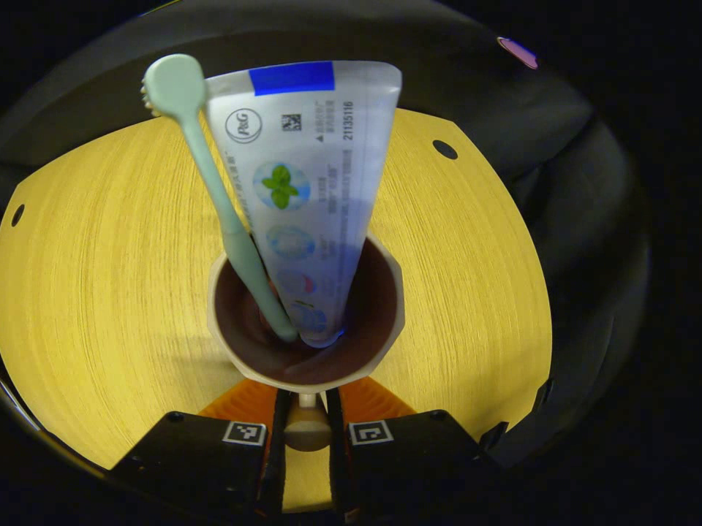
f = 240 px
In the actual world, the surface at (123, 234) is how far from the surface at (151, 186)? It comes to 8.6 cm.
Q: distance between the surface at (412, 203) and the surface at (482, 236)? Straight line: 14.3 cm.
Need depth of the surface at (151, 186) from the camera. The surface at (151, 186) sits about 21.7 cm away.
which is deeper the surface at (164, 232) or the surface at (474, 162) The surface at (474, 162), by depth.
